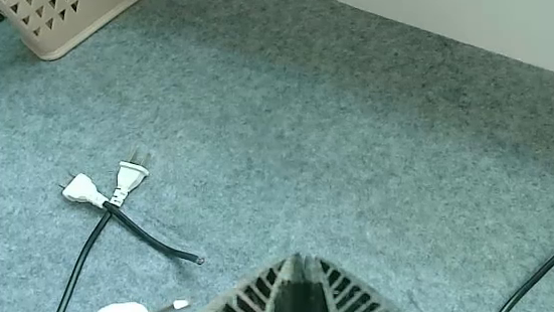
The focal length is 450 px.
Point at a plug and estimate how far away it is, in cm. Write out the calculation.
Pixel: (81, 189)
Edge pixels: (71, 182), (96, 206)
Size in pixels = √((96 − 71)² + (206 − 182)²) = 35 px
Actual size ≈ 3.0 cm
Distance = focal length × actual size ÷ size in pixels = 450 × 3.0 ÷ 35 = 38.6 cm
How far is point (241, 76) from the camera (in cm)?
44.6
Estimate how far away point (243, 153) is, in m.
0.398
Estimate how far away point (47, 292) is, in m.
0.348
